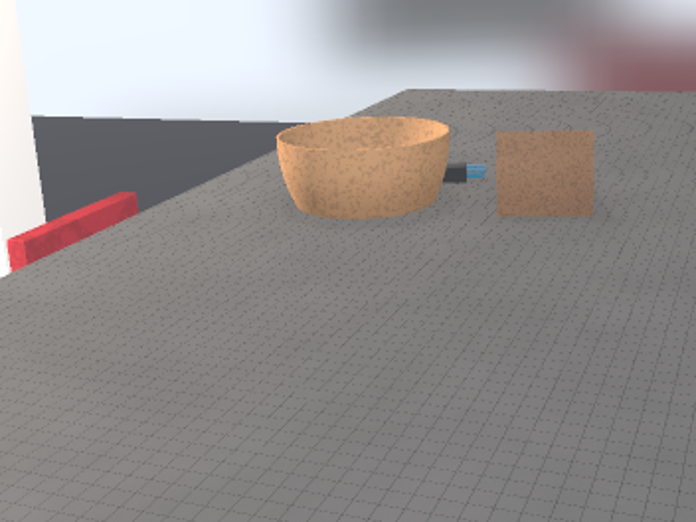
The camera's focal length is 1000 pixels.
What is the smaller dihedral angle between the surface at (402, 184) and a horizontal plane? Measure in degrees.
~77 degrees
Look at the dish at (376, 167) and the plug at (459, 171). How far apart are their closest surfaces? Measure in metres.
~0.011 m
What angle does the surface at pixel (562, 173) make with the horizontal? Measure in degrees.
~90 degrees
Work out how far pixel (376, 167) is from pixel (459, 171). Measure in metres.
~0.129 m
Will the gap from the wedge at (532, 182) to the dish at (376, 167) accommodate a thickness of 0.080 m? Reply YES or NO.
NO
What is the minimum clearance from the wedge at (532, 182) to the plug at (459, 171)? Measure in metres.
~0.014 m
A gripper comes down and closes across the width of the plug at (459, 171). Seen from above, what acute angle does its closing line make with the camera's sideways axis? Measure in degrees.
~83 degrees
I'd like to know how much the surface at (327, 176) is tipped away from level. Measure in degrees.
~81 degrees
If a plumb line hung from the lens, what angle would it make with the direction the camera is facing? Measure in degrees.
~72 degrees
